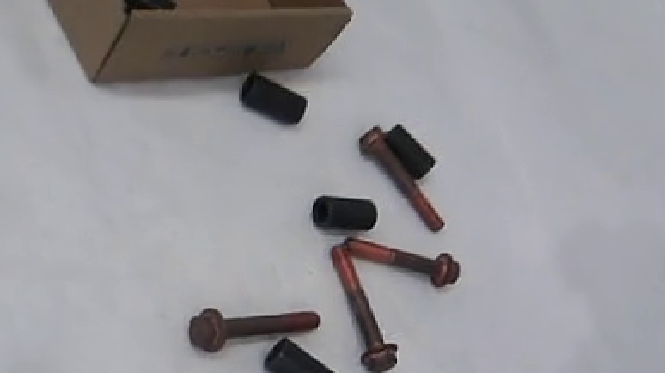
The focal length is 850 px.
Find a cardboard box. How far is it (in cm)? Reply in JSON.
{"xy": [267, 28], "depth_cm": 44.2}
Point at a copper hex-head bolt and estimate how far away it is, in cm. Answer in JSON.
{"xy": [375, 145], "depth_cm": 49.9}
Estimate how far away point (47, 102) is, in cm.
39.5
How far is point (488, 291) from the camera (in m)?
0.512
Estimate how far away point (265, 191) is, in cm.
44.7
